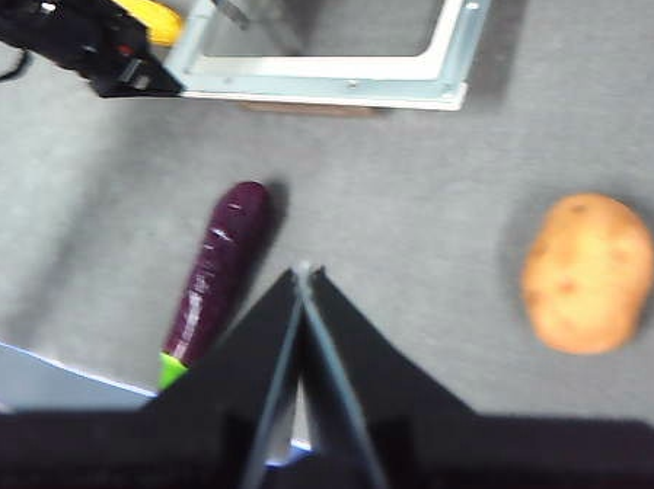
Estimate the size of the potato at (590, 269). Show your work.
Actual size: about 9.0 cm
Opposite edges: (555, 350), (620, 203)
Size in pixels = sqrt((620 - 555)^2 + (350 - 203)^2) = 161 px
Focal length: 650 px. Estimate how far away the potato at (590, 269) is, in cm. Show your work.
Depth = focal length * actual size / size in pixels = 650 * 9.0 / 161 = 36.3 cm
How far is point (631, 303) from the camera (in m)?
0.351
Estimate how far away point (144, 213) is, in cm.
60.3
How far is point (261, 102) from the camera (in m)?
0.592
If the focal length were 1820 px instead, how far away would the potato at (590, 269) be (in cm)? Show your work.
Depth = focal length * actual size / size in pixels = 1820 * 9.0 / 161 = 101.7 cm
